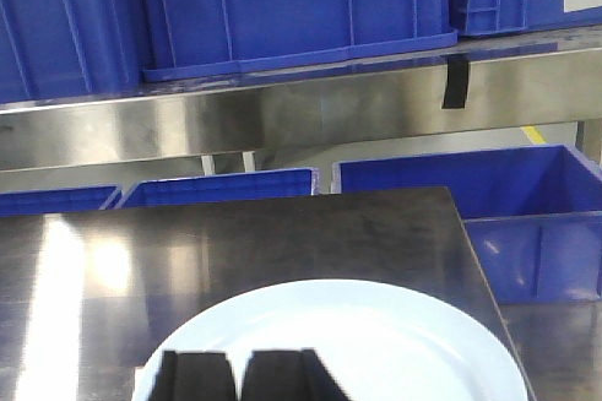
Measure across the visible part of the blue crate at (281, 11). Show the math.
Actual span ≈ 32.8 cm
Edges: (149, 17), (446, 5)
Span in pixels = sqrt((446 - 149)^2 + (17 - 5)^2) = 297 px
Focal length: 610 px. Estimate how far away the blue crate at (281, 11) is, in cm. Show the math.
Distance = focal length * actual span / span in pixels = 610 * 32.8 / 297 = 67.4 cm
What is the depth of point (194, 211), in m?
0.566
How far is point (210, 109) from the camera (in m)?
0.542
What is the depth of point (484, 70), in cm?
49.6
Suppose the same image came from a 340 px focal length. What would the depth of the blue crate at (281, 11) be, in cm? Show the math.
Distance = focal length * actual span / span in pixels = 340 * 32.8 / 297 = 37.5 cm
